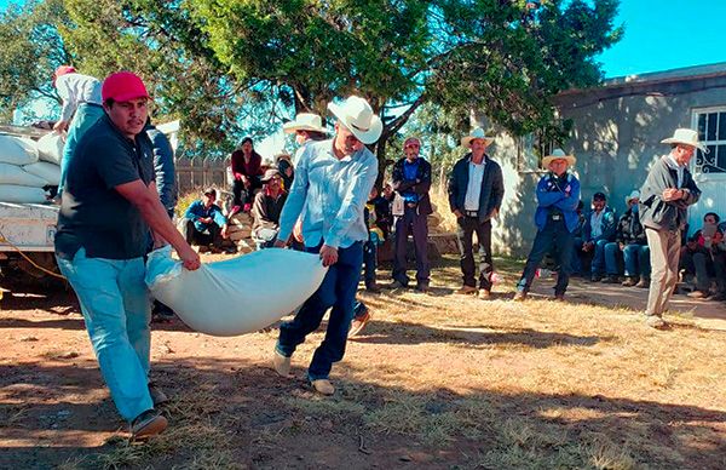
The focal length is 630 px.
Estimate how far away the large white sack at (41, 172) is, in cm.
645.7
